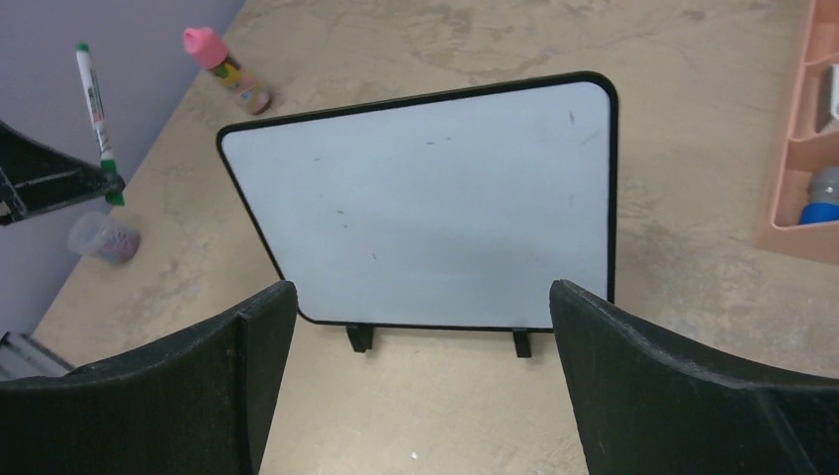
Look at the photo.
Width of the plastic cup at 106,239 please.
Roughly 5.3 centimetres.

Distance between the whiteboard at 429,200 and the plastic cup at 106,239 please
Somewhere around 48.7 centimetres.

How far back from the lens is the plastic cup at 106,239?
The depth is 55.9 centimetres.

